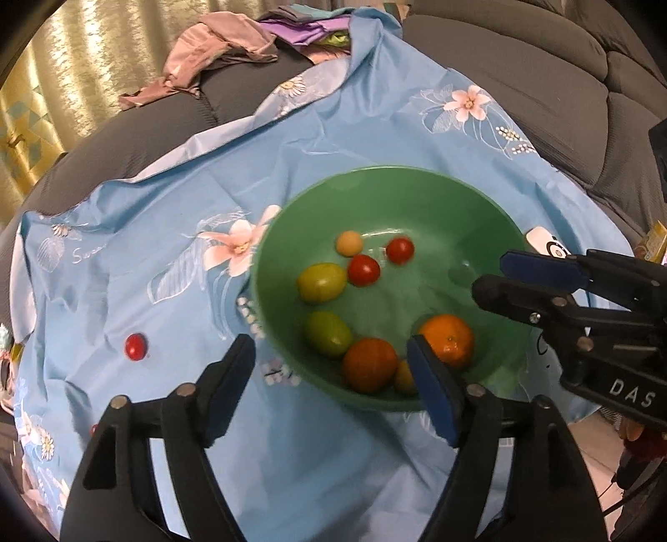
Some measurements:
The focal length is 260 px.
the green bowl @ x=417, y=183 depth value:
8.9 inches.
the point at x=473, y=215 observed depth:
8.0 inches.
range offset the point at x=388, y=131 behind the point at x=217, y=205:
4.8 inches.
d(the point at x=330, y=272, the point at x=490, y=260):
5.7 inches.
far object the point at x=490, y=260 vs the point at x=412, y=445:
The point at x=490, y=260.
